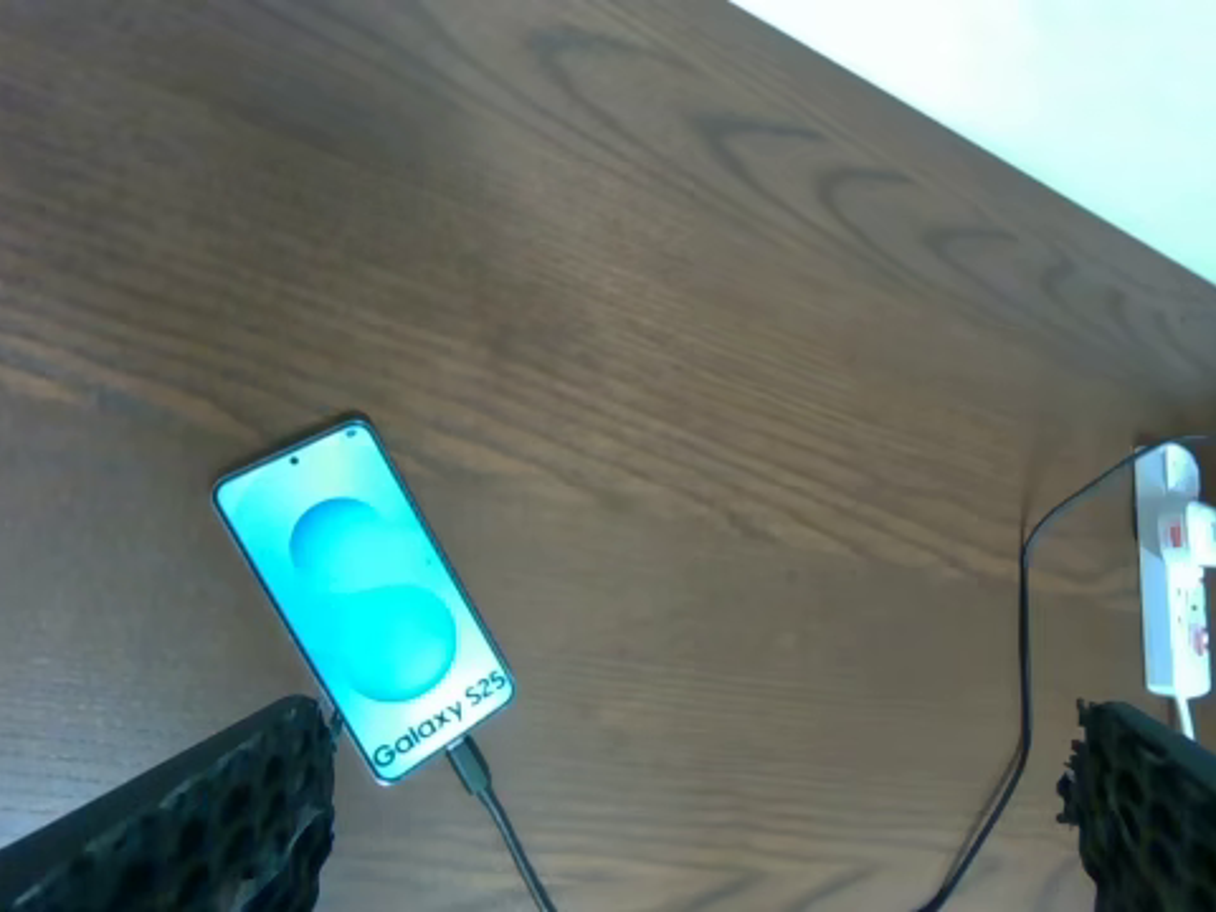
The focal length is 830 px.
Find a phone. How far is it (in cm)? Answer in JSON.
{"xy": [315, 505], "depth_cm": 34.7}
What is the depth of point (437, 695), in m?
0.36
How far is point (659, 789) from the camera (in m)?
0.42
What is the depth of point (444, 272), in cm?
40.5
